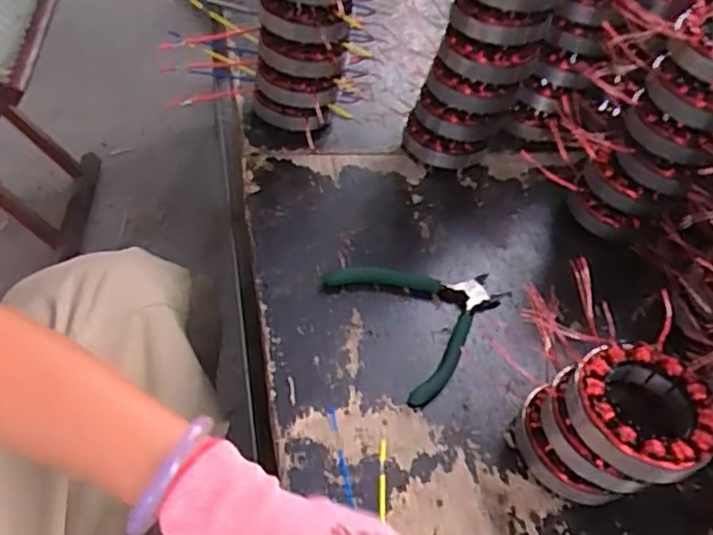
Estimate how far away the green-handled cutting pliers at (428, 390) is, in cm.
53.4
